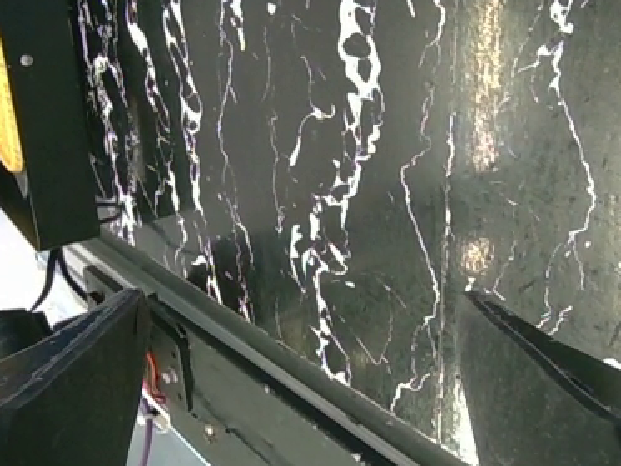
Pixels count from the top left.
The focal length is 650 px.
> pixel (595, 390) further than 6.2 in from cam
No.
> Work out how far pixel (150, 265) is from the camera's viewpoint.
21.2 in.
> Camera distance of pixel (353, 361)?
13.6 in.
> Camera distance of pixel (10, 240)?
31.7 in.
> How long would a straight line from pixel (10, 240) to pixel (353, 361) be?
24.0 in.
